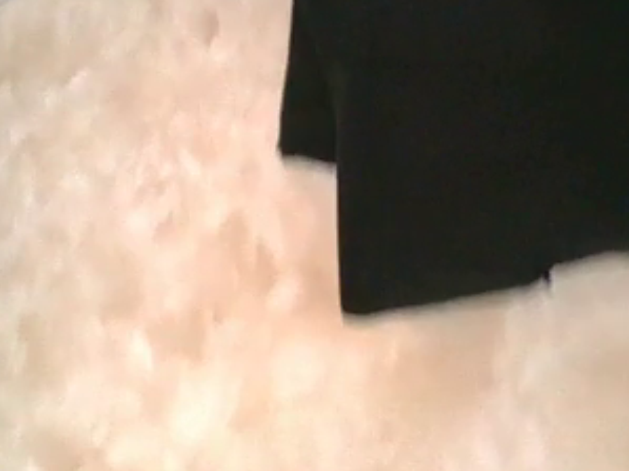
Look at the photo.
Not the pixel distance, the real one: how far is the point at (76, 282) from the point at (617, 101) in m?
0.268 metres
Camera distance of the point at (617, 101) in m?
It's 0.236 metres away.
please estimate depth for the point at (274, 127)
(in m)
Close to 0.348 metres.
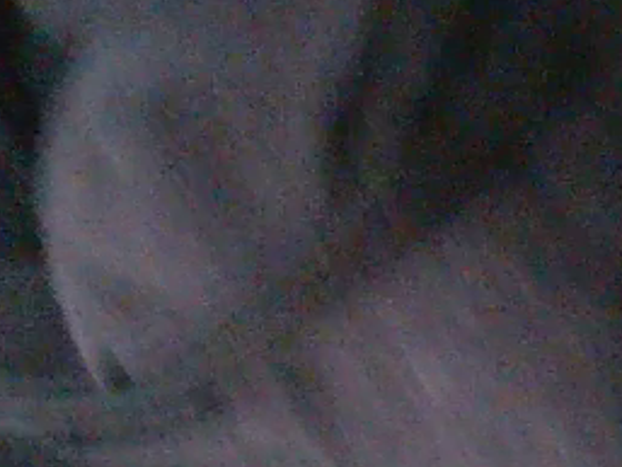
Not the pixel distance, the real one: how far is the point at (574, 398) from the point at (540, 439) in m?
0.010 metres
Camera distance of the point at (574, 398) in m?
It's 0.117 metres away.
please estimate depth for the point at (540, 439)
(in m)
Close to 0.124 metres.
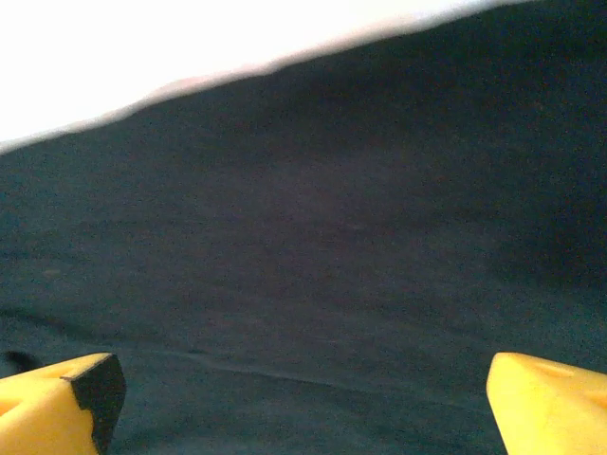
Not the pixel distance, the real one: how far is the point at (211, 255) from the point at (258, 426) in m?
0.086 metres
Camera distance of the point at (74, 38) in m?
It's 0.162 metres away.
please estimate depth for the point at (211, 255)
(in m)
Close to 0.162 metres.
